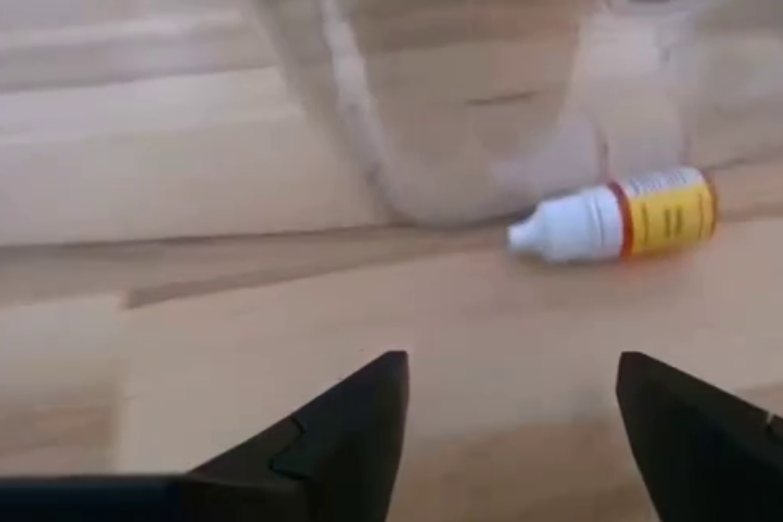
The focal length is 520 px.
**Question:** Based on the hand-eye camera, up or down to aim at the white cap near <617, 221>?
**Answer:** up

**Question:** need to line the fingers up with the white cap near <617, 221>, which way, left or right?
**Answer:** right

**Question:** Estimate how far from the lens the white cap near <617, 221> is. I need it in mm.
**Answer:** around 117 mm

